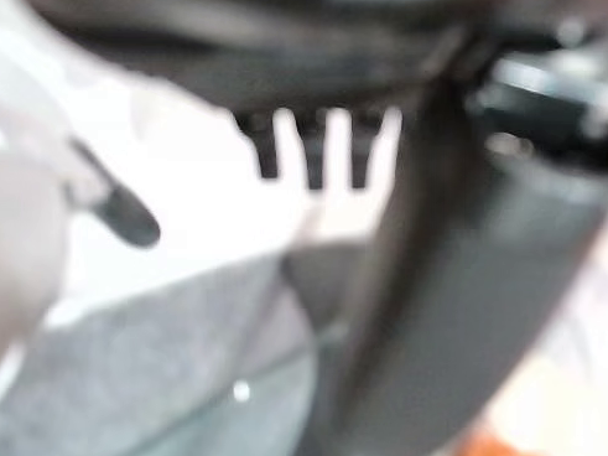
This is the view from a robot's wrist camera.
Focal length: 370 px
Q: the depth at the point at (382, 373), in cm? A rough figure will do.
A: Maybe 8 centimetres.
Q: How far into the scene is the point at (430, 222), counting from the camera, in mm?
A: Roughly 54 millimetres.
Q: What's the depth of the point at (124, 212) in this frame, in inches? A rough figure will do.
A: That's 20 inches.
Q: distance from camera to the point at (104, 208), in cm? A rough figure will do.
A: I'd estimate 50 centimetres.
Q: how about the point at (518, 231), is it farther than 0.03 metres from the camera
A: Yes.
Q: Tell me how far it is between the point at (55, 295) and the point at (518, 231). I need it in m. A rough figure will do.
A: Somewhere around 0.27 metres.
